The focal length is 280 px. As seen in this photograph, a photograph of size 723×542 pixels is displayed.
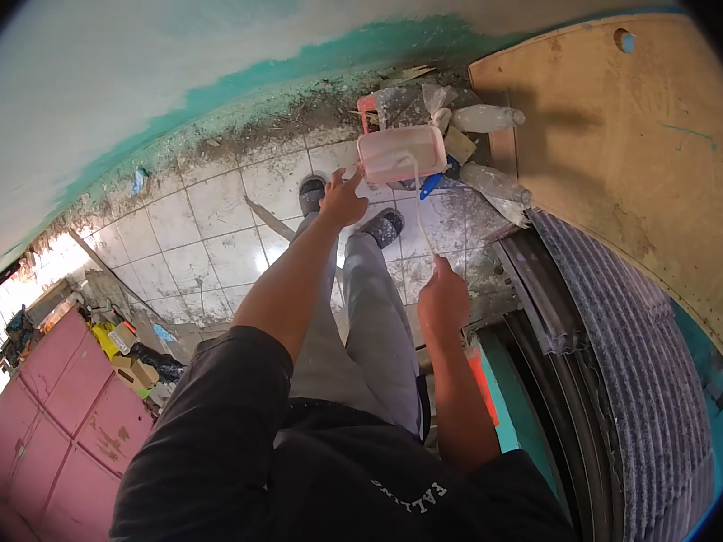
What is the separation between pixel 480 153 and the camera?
60.1 centimetres

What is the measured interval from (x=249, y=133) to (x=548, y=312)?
4.402 feet

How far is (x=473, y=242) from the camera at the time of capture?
1.20 meters

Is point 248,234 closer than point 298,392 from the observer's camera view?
No

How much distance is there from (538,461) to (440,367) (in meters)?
0.91

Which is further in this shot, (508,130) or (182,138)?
(182,138)

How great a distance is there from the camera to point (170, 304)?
4.392ft

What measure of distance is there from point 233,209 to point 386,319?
835 mm

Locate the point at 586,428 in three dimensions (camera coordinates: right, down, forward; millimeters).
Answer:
(801, 541, 612)

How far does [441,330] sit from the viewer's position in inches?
15.17

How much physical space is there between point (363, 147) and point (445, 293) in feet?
1.19

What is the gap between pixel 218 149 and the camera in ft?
3.22

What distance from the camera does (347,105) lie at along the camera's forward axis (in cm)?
92.6

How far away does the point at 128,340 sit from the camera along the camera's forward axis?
1353 mm

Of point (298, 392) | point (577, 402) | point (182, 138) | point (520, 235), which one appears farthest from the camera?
point (520, 235)

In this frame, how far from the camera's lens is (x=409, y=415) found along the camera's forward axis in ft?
1.66

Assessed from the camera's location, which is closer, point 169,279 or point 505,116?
point 505,116

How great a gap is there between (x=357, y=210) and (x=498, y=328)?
3.962 ft

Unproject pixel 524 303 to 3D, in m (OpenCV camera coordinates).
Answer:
(0.620, 0.117, 0.919)

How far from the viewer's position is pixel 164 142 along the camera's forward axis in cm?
92.0

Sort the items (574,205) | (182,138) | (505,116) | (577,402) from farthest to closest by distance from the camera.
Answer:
(182,138) > (577,402) > (574,205) > (505,116)

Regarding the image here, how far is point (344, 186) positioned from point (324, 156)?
0.59 metres

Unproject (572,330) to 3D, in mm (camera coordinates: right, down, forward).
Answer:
(771, 208, 782)
